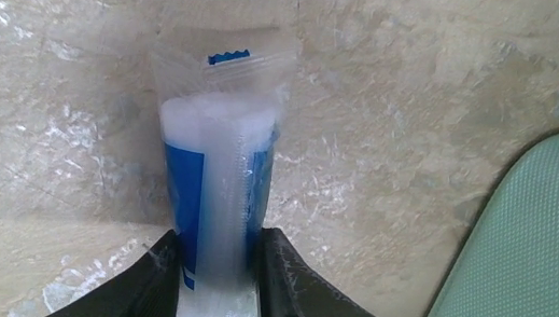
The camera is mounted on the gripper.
(1) Measure the straight-line distance from the surface at <10, 73> to the surface at <185, 5>. [inches] No need to be exact. Number only.
Solution: 2
(2) Next, the distance between the surface at <371, 224> and the surface at <9, 24>. [inches] No need to be exact. Number only.
Solution: 5
(3) Tell me: the surface at <543, 102> or the surface at <181, 167>, which is nearer the camera?
Solution: surface at <181, 167>
(4) Which has the larger depth value, the surface at <371, 224> or the surface at <185, 5>?
Solution: surface at <371, 224>
(5) What's the z-distance of the surface at <234, 1> from the camera, in inches? No need to be exact. Number only.
Solution: 5
(6) Give the depth of the surface at <9, 24> relative to the camera. [inches] No need to be exact. Number only.
Solution: 5
(7) i need the depth for the surface at <10, 73>
[inches] No need to be exact. Number only.
Solution: 5
